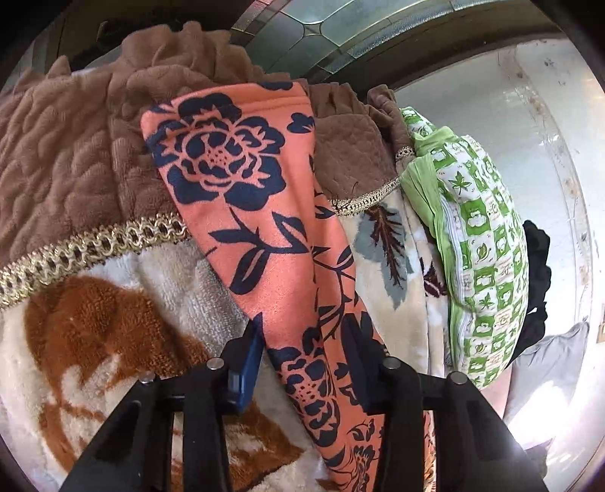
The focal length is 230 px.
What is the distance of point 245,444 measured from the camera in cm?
8.9

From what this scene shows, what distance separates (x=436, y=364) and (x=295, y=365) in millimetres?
312

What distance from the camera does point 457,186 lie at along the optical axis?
232mm

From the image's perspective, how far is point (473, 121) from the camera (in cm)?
52.5

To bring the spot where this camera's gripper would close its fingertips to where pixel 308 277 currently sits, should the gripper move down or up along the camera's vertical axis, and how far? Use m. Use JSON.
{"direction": "up", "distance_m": 0.026}

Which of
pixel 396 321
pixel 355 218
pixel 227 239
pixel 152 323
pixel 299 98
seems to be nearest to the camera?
pixel 152 323

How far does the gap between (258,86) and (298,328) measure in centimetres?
14.4

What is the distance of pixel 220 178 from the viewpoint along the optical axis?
0.336ft

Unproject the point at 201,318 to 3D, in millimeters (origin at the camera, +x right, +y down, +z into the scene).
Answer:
(-44, 26, 92)

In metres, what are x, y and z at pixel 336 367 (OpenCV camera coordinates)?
(0.023, 0.071, 0.141)

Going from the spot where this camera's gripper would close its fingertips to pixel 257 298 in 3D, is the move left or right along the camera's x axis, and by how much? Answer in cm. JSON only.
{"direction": "left", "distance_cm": 1.9}

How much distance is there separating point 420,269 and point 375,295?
13.3cm

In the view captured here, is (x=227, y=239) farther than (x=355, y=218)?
No

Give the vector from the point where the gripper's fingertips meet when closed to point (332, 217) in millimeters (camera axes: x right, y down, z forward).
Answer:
(22, -65, 27)

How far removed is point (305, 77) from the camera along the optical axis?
1.642 ft

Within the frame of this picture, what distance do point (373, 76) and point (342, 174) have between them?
0.615m

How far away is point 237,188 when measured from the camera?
0.349 feet

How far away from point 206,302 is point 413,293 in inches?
10.32

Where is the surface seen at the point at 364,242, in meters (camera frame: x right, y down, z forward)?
(0.060, -0.016, 0.213)

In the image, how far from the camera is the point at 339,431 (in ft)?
0.353

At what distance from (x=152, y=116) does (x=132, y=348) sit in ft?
0.344

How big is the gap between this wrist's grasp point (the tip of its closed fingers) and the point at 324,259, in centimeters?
4.1

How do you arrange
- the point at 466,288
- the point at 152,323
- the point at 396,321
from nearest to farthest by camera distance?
1. the point at 152,323
2. the point at 396,321
3. the point at 466,288

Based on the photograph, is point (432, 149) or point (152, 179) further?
point (432, 149)

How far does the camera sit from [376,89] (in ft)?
1.037

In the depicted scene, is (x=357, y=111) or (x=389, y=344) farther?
(x=357, y=111)

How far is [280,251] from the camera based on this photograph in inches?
4.25
